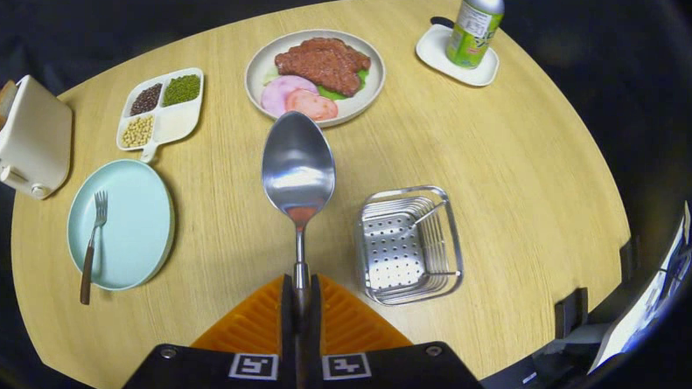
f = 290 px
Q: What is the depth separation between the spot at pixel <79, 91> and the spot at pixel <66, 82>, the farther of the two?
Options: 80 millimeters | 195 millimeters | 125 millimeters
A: 80 millimeters
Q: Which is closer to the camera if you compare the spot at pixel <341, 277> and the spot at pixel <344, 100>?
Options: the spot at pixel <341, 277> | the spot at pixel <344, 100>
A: the spot at pixel <341, 277>
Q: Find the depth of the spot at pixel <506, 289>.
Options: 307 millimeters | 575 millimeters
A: 307 millimeters
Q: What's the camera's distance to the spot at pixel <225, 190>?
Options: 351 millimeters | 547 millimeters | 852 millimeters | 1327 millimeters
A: 351 millimeters
